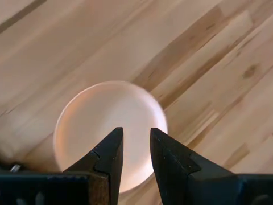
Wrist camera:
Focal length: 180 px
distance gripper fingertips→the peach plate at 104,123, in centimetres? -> 20.4 cm.
